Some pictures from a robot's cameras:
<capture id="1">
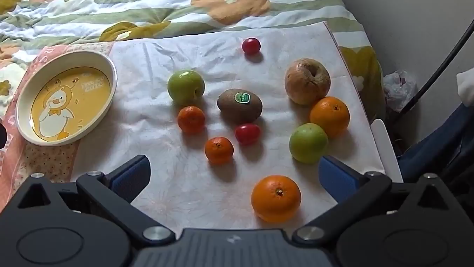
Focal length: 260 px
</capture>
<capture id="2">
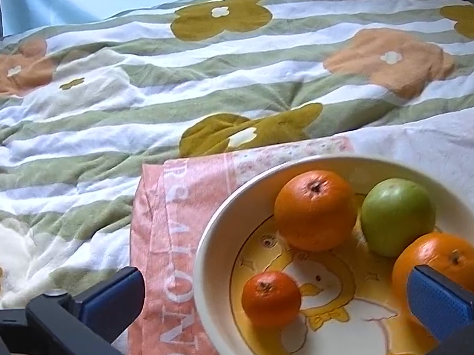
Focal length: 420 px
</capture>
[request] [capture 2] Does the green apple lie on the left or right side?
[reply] Right
